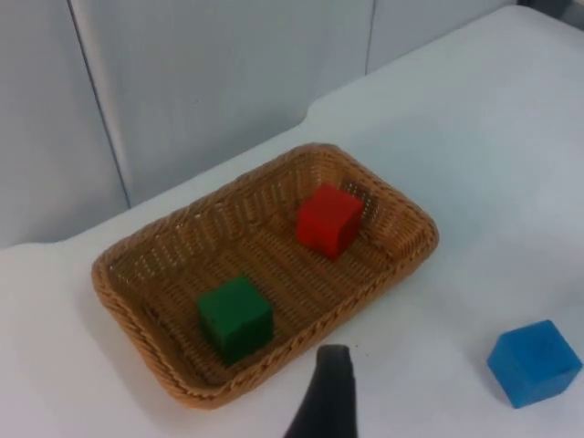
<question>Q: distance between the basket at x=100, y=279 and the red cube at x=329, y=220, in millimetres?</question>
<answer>219 millimetres.</answer>
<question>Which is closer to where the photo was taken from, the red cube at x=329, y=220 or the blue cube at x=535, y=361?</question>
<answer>The blue cube.</answer>
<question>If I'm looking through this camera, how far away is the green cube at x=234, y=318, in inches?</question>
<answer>18.6 inches.</answer>
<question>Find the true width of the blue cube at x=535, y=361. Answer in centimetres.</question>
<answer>6.7 centimetres.</answer>
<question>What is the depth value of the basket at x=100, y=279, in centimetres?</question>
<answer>49.5 centimetres.</answer>
